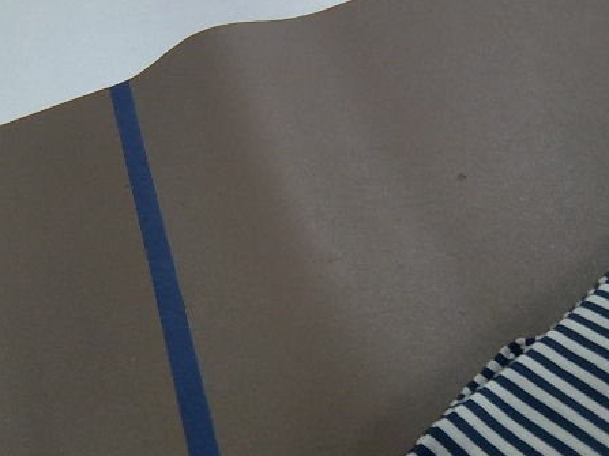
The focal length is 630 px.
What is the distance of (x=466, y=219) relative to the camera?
237 mm

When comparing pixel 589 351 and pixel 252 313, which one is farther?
pixel 252 313

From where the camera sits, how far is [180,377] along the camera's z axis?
0.220 m

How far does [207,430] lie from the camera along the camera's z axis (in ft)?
0.681

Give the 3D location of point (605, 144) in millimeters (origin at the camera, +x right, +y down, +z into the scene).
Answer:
(114, -31, 245)

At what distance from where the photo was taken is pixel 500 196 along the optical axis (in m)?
0.240

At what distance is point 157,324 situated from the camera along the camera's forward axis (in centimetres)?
23.3

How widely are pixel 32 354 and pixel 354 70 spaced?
17.9 cm

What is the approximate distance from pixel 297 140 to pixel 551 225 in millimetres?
106

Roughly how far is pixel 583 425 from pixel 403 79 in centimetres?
16.1

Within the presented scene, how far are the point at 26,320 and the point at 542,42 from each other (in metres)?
0.242

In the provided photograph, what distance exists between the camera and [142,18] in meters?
0.503

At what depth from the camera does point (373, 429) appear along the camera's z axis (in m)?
0.199

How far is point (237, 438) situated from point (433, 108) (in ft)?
0.508

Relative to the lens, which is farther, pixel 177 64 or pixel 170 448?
pixel 177 64

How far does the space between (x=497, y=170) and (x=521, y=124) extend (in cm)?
2.5

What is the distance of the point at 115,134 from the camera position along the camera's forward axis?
0.289 meters

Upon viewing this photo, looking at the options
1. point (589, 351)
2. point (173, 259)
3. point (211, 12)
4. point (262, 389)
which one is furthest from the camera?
point (211, 12)

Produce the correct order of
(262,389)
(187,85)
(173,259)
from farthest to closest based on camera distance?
1. (187,85)
2. (173,259)
3. (262,389)

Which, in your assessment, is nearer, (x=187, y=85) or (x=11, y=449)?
(x=11, y=449)

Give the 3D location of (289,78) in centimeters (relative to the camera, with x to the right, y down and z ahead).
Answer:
(-0.7, -6.7, 29.0)

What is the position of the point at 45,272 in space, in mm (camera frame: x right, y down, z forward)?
(-104, 18, 253)

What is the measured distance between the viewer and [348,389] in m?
0.208
